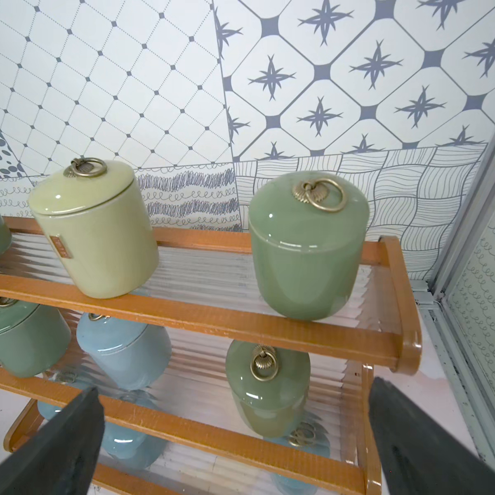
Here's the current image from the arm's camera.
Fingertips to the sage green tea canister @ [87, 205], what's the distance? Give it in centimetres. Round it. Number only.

16

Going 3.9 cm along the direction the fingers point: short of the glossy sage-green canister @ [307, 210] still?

yes

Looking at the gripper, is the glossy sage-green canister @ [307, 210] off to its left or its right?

right

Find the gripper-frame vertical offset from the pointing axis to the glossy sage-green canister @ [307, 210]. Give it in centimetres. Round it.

3 up

